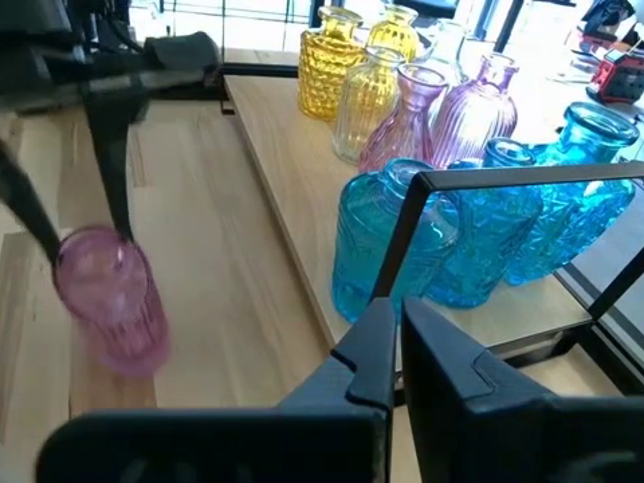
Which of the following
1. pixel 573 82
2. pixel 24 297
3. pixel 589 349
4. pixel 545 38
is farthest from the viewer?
pixel 573 82

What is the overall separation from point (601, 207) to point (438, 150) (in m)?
0.125

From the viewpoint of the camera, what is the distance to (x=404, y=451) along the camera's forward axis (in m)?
0.260

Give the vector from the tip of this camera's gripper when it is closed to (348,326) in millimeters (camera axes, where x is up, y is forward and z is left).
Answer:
(-34, 161, 3)

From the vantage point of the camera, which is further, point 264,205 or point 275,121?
point 275,121

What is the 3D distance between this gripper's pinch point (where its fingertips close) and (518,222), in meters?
0.171

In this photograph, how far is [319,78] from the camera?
17.62 inches

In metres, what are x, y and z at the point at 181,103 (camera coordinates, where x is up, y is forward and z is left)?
(0.165, 0.536, 0.167)

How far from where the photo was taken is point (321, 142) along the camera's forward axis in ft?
1.430

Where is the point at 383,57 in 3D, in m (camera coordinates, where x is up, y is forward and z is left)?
(0.159, 0.372, -0.053)

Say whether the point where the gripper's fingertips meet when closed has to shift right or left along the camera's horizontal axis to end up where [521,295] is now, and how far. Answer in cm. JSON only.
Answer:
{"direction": "right", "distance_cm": 12.9}

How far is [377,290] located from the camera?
0.635 ft

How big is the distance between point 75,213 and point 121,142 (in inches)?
6.90

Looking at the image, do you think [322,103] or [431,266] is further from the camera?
[322,103]

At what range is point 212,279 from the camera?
339 millimetres

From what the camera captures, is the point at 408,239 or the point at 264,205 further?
the point at 264,205

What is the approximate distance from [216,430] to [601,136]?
0.280m

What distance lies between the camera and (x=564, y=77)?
12.628 ft

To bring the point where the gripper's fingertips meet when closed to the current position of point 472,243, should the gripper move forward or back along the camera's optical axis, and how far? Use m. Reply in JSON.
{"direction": "forward", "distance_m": 0.147}

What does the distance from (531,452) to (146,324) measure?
9.48 inches

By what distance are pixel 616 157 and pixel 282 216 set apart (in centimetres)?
23.0

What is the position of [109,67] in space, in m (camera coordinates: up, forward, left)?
(0.085, 0.220, 0.103)

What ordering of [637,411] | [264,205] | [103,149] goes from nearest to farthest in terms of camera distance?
[637,411] < [103,149] < [264,205]

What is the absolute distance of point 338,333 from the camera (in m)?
0.265

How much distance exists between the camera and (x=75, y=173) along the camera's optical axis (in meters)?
0.406

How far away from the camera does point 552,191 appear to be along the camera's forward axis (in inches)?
9.81

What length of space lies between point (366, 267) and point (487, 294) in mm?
108
